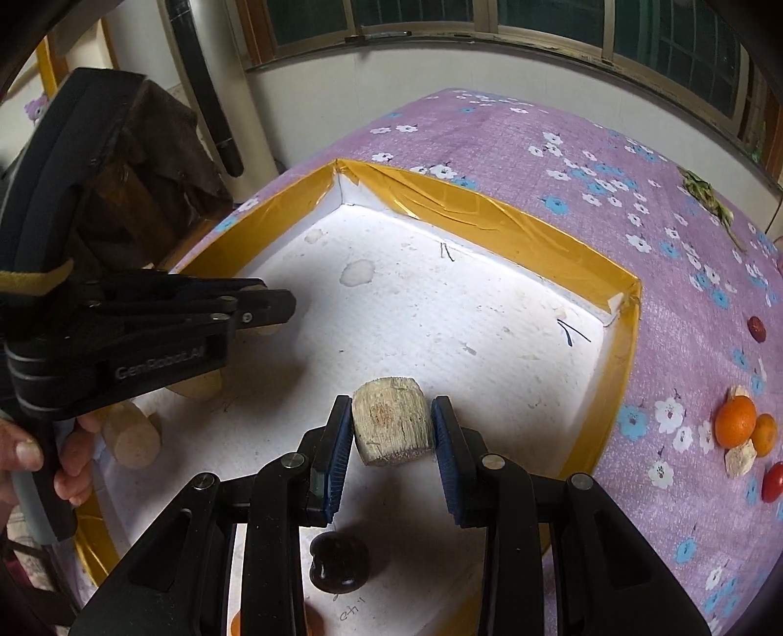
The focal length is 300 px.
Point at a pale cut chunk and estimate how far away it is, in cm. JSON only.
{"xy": [393, 422], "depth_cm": 9.4}
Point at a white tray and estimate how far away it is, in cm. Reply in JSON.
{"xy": [441, 313], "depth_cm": 16.2}
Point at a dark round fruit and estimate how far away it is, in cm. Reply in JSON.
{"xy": [338, 563], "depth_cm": 8.5}
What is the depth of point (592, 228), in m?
0.193
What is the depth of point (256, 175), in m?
1.500
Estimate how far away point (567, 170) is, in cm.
24.5
